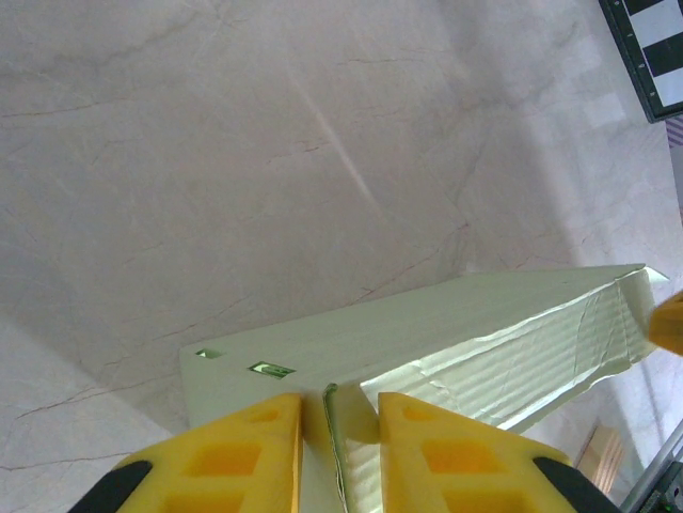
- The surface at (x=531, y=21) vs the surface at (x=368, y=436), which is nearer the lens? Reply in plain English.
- Going with the surface at (x=368, y=436).
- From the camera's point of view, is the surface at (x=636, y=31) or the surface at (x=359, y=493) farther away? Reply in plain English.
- The surface at (x=636, y=31) is farther.
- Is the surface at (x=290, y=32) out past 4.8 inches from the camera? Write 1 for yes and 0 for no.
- 1
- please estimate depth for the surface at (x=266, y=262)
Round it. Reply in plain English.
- Estimated at 7 inches.
